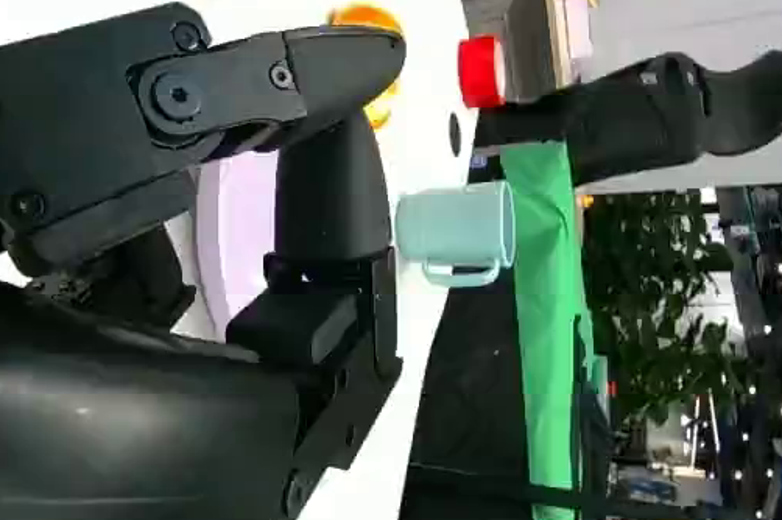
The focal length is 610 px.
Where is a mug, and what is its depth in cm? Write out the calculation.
Location: (455, 229)
Endpoints: (451, 189), (463, 287)
Size in the image = sqrt((463 - 451)^2 + (287 - 189)^2) = 99 px
Actual size: about 9.0 cm
Depth = focal length * actual size / size in the image = 610 * 9.0 / 99 = 55.5 cm
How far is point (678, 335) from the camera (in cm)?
401.4
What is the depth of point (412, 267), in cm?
60.6
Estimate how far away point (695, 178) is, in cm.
234.4
